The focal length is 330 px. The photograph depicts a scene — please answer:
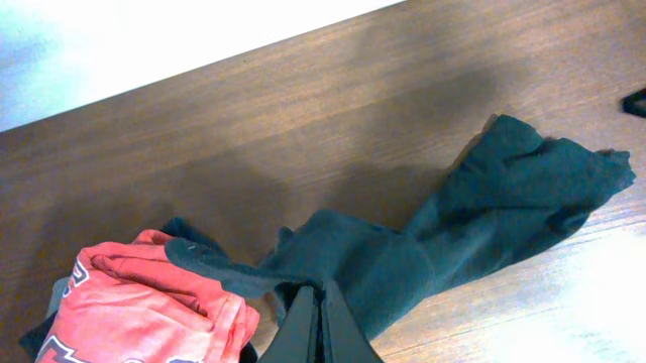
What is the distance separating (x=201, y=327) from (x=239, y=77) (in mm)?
364

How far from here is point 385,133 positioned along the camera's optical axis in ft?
1.564

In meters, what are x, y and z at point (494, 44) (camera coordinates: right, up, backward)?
(0.254, 0.206, -0.487)

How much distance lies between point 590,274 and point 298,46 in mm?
518

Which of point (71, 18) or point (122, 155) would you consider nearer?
point (71, 18)

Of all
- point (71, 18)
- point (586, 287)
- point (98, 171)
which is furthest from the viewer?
point (98, 171)

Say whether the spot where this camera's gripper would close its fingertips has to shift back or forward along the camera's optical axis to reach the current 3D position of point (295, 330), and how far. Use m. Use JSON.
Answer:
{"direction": "back", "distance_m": 0.029}

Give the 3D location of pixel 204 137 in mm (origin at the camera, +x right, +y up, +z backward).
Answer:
(-183, 68, -500)

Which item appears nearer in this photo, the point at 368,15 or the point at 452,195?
the point at 452,195

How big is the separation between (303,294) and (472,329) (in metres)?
0.424

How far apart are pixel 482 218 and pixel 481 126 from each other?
136mm

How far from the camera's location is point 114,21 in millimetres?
394

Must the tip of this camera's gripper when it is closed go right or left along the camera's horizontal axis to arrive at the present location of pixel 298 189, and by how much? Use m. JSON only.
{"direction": "left", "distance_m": 0.036}

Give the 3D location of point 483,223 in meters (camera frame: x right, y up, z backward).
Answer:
(0.203, -0.052, -0.414)

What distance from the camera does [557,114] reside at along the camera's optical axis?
1.511 feet

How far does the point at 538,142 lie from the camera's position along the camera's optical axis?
447mm

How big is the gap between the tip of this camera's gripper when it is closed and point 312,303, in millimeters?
19

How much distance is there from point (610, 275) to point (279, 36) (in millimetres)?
567

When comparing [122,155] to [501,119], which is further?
[122,155]

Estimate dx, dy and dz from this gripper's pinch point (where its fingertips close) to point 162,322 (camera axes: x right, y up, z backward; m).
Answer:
(-0.156, -0.102, -0.220)

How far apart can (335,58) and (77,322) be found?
452 mm

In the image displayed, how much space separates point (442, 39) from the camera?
495mm

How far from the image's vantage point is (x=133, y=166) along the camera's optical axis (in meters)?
0.501

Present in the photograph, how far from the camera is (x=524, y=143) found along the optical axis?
445 millimetres

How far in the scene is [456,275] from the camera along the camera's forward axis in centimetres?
41.4

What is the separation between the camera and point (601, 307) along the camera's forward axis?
41.2cm

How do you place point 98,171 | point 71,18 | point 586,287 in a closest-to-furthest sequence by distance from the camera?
point 71,18
point 586,287
point 98,171
